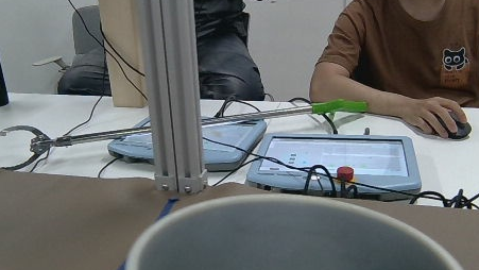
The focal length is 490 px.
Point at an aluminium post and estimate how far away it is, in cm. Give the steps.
Location: (167, 33)
Edge pixels: (140, 40), (194, 36)
Apparent size = √((194 - 140)² + (40 - 36)²) = 54 px
Real size ≈ 6.7 cm
Distance from the camera = focal length × real size / apparent size = 490 × 6.7 / 54 = 60.8 cm
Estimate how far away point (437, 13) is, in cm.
136.6
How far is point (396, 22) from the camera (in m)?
1.38
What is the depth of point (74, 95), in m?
1.51
